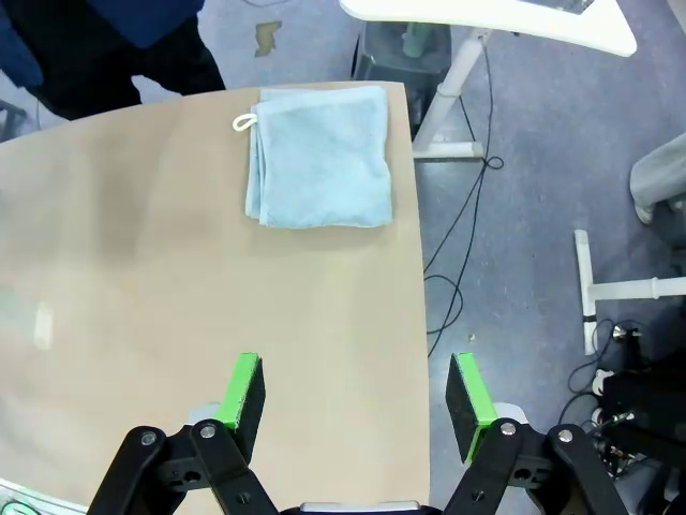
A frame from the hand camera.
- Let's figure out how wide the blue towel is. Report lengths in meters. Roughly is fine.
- 0.17 m
